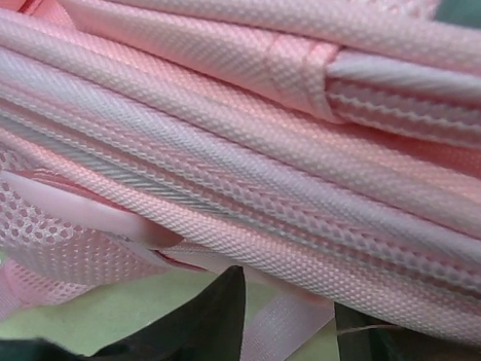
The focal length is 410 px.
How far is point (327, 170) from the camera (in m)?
0.066
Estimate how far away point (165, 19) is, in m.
0.065
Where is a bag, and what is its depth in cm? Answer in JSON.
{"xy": [389, 143], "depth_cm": 6.6}
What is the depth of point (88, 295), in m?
0.234
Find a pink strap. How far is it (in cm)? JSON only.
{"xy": [290, 319], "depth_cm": 19.4}
